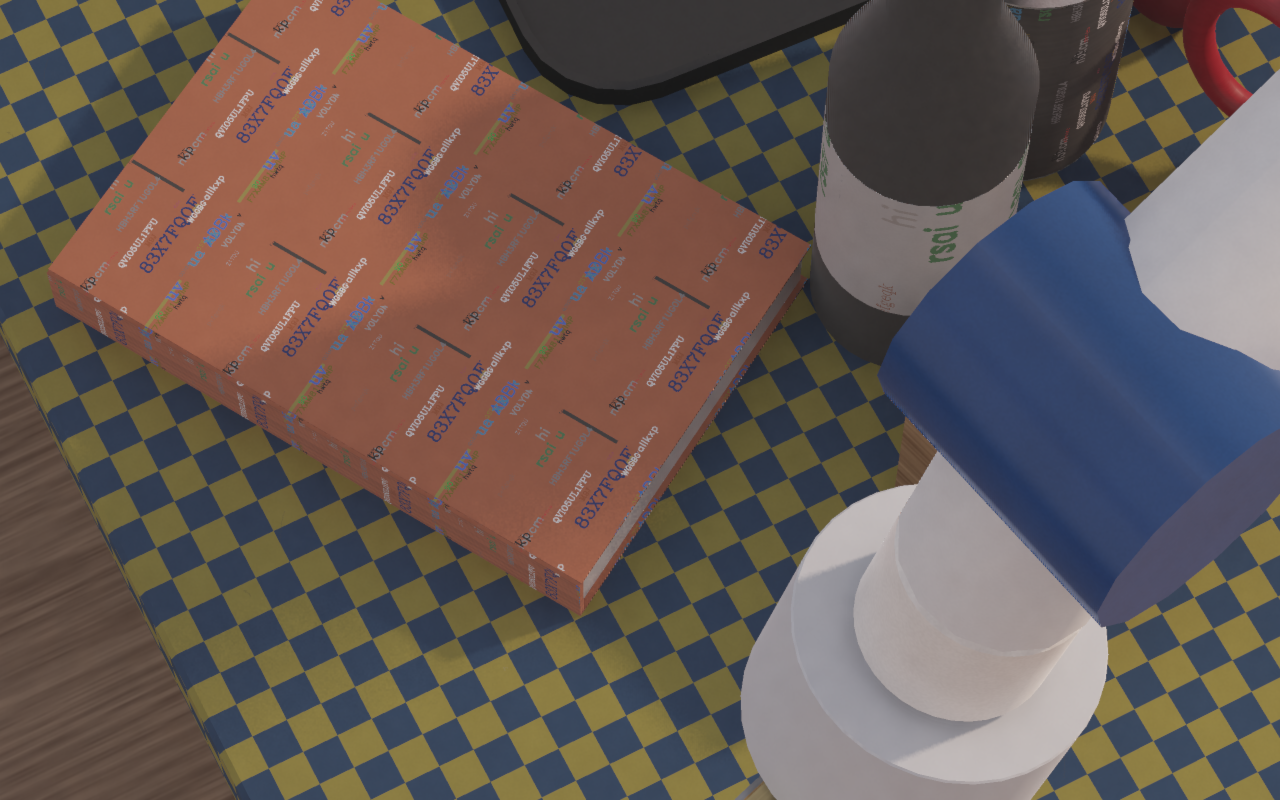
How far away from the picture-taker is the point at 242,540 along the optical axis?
134.1 cm

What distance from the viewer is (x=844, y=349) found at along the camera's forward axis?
1367 millimetres

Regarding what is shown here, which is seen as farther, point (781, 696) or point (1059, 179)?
point (1059, 179)

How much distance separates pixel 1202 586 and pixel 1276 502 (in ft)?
0.120

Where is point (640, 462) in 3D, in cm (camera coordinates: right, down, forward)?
(0.0, 1.9, 132.4)

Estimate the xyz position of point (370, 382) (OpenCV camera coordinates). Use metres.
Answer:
(-0.082, -0.005, 1.334)

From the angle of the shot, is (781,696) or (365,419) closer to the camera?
(781,696)

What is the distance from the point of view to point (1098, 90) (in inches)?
53.17

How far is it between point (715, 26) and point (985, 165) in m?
0.189

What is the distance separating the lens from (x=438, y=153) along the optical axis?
136.5cm

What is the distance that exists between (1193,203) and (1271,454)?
0.051 meters

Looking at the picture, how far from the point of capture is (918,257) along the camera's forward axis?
1.290 metres

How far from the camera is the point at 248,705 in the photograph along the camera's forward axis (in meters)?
1.319

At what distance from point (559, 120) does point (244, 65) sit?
0.330 feet

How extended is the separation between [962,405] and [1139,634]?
1.602 feet

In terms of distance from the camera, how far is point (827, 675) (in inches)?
37.62

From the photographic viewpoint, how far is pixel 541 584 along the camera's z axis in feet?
4.354

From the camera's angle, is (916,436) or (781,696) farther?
(916,436)

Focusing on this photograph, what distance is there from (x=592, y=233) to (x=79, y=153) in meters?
0.170

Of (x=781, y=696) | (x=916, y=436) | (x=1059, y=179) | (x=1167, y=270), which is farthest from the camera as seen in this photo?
(x=1059, y=179)

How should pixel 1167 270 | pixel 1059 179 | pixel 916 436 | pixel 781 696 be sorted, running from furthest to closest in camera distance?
pixel 1059 179 > pixel 916 436 > pixel 781 696 > pixel 1167 270

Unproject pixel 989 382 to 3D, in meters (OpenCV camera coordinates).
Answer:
(0.068, -0.003, 0.849)

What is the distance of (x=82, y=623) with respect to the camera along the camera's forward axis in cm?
197.8
